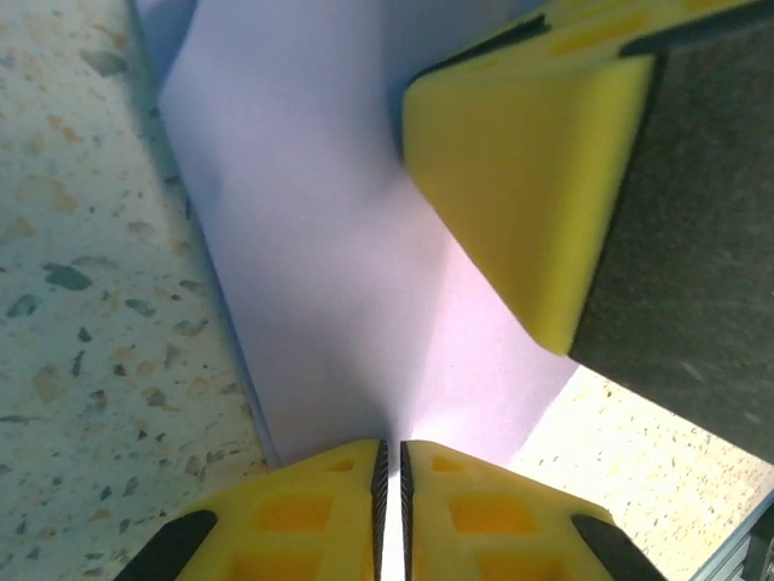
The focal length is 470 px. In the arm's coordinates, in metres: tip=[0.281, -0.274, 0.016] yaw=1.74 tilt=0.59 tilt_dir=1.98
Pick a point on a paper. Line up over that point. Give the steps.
Paper: pixel (375, 333)
Where the gripper would land: (380, 449)
Offset right in the picture: about -0.002 m
Offset up in the picture: about 0.027 m
Picture right, in the arm's axes = (cos(yaw), sin(yaw)) = (cos(1.74), sin(1.74)) = (-0.168, 0.986)
Picture up, in the arm's axes = (-sin(yaw), cos(yaw)) = (-0.986, -0.168)
Move = offset right * picture right + offset up * picture up = -0.002 * (-0.168, 0.986) + 0.027 * (-0.986, -0.168) = (-0.026, -0.007) m
Target = tip + move = (0.281, -0.274) + (-0.026, -0.007) = (0.255, -0.281) m
Distance to move = sqrt((-0.026)^2 + (-0.007)^2) = 0.027 m
Lined up before the move (within 0.02 m)? 0.027 >= 0.02, so no
